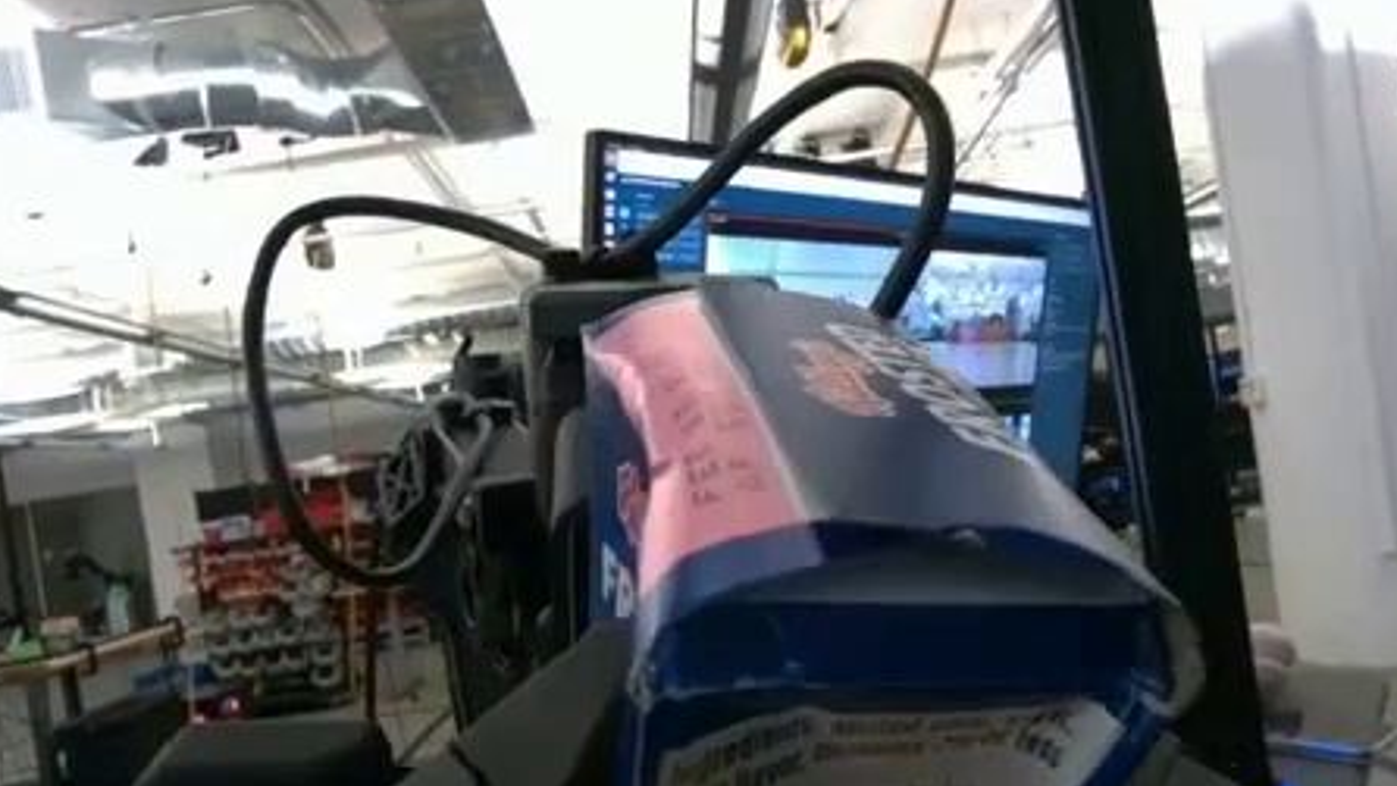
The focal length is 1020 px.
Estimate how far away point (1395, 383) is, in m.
3.710
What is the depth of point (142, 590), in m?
4.723
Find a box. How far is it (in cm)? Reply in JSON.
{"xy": [913, 677], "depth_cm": 6.6}
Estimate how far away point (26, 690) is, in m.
4.264
